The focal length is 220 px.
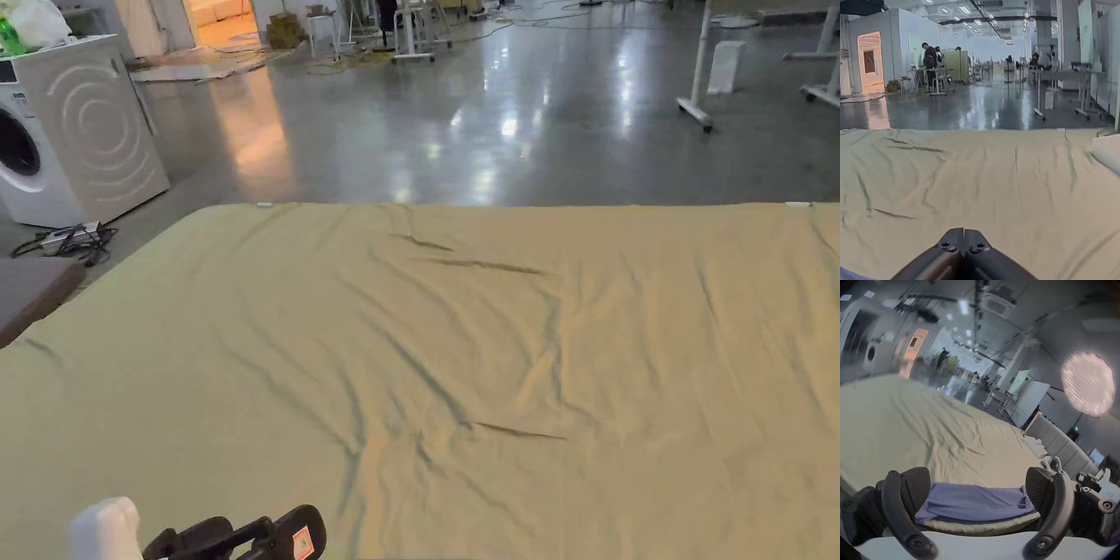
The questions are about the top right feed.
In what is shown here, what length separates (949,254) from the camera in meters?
0.083

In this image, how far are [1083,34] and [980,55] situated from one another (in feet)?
12.900

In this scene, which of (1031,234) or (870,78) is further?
(870,78)

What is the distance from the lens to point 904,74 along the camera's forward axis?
673.8cm

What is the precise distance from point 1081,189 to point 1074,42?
5782 mm

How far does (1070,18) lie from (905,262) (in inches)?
250.44

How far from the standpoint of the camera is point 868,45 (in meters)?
6.655

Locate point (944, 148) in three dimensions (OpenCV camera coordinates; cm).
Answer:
(-15.5, 3.6, 95.0)

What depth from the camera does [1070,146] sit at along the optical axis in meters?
0.922

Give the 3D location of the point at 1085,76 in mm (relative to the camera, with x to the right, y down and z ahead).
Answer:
(1707, -1004, 3216)

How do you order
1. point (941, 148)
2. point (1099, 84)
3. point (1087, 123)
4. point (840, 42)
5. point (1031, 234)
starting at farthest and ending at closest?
point (840, 42)
point (1099, 84)
point (1087, 123)
point (941, 148)
point (1031, 234)

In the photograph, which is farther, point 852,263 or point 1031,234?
point 1031,234

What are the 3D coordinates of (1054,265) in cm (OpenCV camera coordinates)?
(14.8, 24.1, 37.2)

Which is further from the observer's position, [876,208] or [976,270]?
[876,208]

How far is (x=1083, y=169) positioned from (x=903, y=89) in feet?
21.380

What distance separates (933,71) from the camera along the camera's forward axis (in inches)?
248.17

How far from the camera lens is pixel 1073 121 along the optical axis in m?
3.052

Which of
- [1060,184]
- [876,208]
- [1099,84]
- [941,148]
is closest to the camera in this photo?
[876,208]

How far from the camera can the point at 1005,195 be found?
0.608 m

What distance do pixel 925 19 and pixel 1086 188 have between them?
803.3cm

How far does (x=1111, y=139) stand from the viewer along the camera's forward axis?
0.817 m

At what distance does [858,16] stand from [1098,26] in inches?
298.83

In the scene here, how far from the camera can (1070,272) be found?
349 mm
